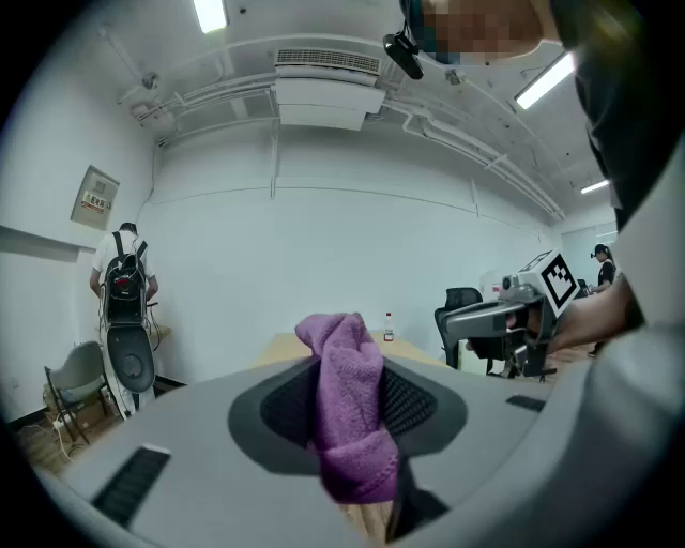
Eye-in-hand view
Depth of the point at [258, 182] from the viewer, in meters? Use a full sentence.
The photo places the point at [258, 182] at a depth of 1.5m.
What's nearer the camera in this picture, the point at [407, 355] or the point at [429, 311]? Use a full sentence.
Of the point at [407, 355] and the point at [429, 311], the lower depth value goes to the point at [407, 355].
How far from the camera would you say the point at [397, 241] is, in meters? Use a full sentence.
The z-distance from the camera to the point at [397, 241] is 1.6m.
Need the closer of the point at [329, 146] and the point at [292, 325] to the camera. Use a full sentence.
In this photo, of the point at [329, 146] and the point at [292, 325], the one closer to the camera is the point at [292, 325].
